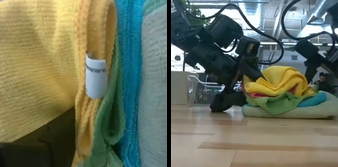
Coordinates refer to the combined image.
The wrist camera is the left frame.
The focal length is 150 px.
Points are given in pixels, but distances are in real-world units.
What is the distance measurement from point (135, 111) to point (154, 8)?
0.05 meters

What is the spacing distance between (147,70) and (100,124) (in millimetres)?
36

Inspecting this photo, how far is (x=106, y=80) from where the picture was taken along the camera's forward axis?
73 millimetres

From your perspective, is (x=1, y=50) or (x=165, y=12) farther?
(x=1, y=50)

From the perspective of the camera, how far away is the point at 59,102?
0.312 feet

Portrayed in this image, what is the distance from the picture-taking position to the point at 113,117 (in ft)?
0.27

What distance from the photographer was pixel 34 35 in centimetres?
9.4

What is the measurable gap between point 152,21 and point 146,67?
21 mm

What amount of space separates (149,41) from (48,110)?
69mm

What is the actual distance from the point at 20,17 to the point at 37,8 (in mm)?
12

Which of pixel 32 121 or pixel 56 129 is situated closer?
pixel 56 129

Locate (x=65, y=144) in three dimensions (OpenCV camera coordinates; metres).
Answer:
(-0.009, 0.030, 0.076)

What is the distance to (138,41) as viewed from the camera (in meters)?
0.08

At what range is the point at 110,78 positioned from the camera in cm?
7.6

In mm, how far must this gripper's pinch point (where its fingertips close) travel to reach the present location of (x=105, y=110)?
32

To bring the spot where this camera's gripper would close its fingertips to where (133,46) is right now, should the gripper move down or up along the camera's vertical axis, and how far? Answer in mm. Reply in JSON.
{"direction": "up", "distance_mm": 39}

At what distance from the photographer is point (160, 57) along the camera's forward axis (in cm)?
6.5

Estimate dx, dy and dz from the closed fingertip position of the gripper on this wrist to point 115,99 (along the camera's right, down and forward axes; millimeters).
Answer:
(-8, -11, -27)

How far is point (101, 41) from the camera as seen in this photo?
0.236ft

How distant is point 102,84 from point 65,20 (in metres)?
0.04

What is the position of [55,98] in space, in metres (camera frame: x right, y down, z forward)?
(-0.017, 0.009, 0.095)

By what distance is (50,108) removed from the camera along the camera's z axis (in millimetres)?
95

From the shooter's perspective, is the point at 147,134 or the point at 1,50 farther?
the point at 1,50

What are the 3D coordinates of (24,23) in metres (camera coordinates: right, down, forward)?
(-0.034, -0.035, 0.093)
